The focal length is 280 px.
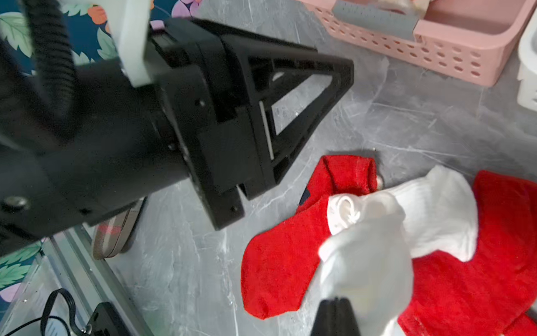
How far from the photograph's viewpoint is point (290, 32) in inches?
14.65

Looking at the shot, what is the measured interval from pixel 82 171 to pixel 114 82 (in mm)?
31

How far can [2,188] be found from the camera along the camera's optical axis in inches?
4.09

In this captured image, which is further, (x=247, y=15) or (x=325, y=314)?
(x=247, y=15)

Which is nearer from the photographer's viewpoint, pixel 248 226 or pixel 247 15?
pixel 248 226

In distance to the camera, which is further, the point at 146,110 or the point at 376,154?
the point at 376,154

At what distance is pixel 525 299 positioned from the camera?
0.17 m

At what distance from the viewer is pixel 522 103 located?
0.19 m

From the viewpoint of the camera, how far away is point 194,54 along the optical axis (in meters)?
0.11

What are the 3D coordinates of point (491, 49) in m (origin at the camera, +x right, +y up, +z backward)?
(0.142, 0.071, -0.151)

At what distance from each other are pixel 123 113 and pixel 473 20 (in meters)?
0.29

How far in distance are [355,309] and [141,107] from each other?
103 mm

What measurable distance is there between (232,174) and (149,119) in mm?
35

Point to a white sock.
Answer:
[374,257]

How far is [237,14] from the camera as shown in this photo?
0.45m

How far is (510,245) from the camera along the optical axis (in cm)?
17.5

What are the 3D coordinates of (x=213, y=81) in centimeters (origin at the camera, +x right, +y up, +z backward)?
(-2.0, 3.2, -11.4)

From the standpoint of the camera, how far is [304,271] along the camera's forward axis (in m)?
0.28
